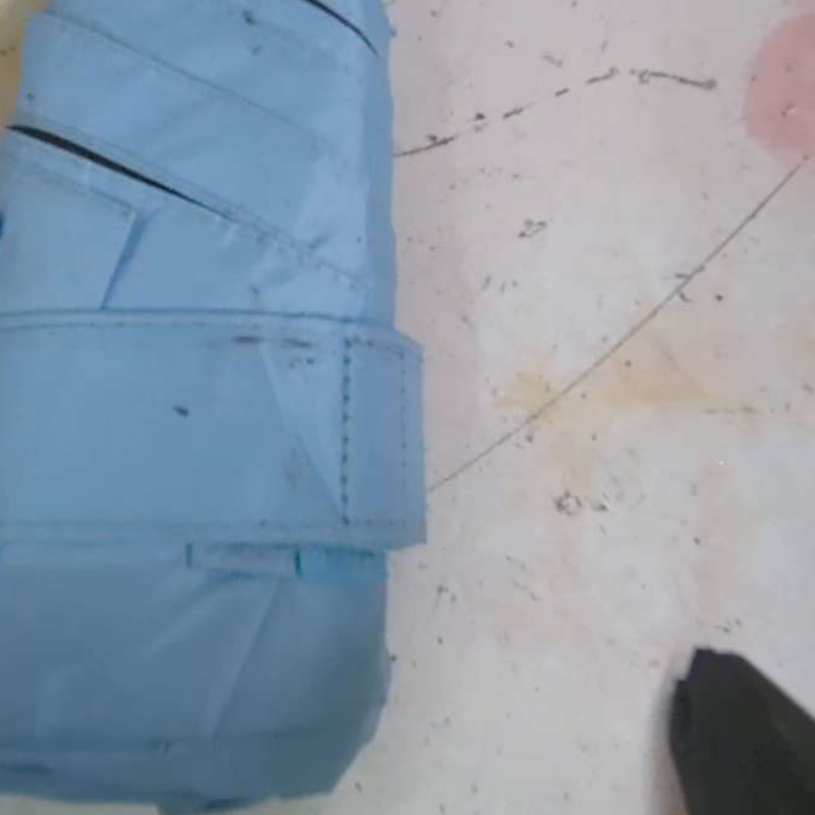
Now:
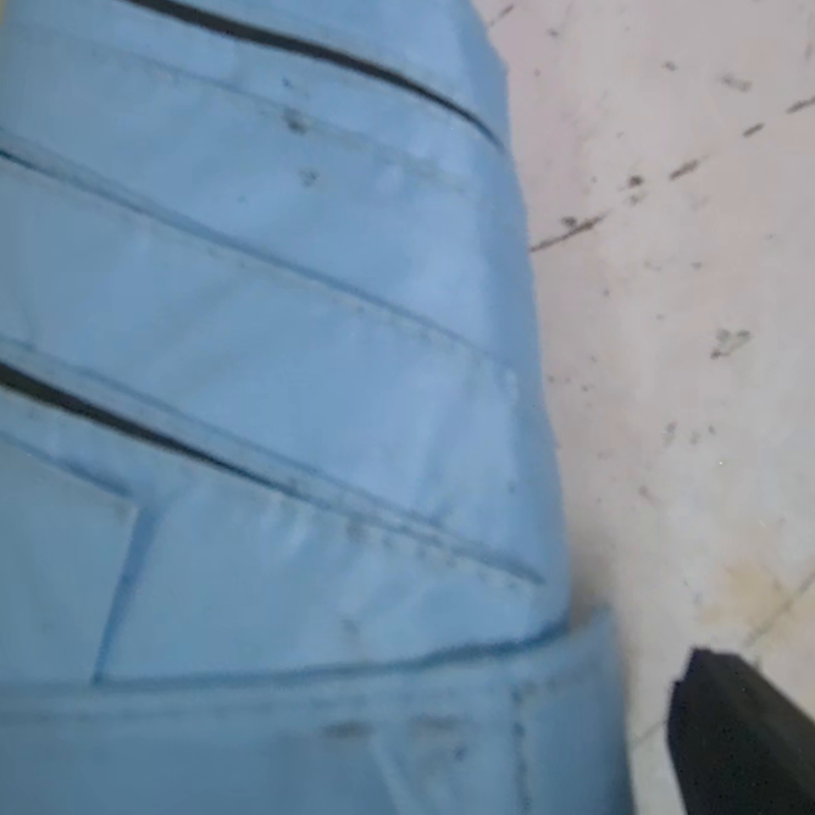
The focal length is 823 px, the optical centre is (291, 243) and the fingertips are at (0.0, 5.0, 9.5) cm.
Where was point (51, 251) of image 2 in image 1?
[92, 76]
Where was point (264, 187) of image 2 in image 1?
[227, 53]
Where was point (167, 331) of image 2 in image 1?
[161, 125]
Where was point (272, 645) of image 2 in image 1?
[207, 295]
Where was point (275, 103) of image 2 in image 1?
[238, 6]
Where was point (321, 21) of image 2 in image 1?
out of view
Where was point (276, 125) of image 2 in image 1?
[238, 18]
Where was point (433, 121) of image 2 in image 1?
[335, 29]
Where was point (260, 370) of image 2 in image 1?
[216, 151]
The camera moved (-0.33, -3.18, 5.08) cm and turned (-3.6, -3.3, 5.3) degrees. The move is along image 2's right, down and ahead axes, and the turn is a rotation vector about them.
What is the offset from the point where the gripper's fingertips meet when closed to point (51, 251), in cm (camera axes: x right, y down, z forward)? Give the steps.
In image 1: (92, 76)
Lens distortion: small, but non-square pixels can throw off triangulation
Depth ≈ 8.2 cm
Right of the camera = (x - centre x) * depth / focal length = (51 - 291) * 8.2 / 823 = -2.4 cm
Down from the camera = (y - centre y) * depth / focal length = (251 - 243) * 8.2 / 823 = 0.1 cm
Offset = (right, down, depth) - fingertips = (-2.4, 0.1, 8.2) - (0.0, 5.0, 9.5) = (-2.4, -4.9, -1.3) cm
Would the fingertips close on that exact spot? no
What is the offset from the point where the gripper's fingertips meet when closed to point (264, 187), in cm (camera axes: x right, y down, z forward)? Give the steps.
In image 1: (227, 53)
Lens distortion: small, but non-square pixels can throw off triangulation
Depth ≈ 8.3 cm
Right of the camera = (x - centre x) * depth / focal length = (264 - 291) * 8.3 / 823 = -0.3 cm
Down from the camera = (y - centre y) * depth / focal length = (187 - 243) * 8.3 / 823 = -0.6 cm
Offset = (right, down, depth) - fingertips = (-0.3, -0.6, 8.3) - (0.0, 5.0, 9.5) = (-0.3, -5.6, -1.2) cm
Would the fingertips close on that exact spot? no
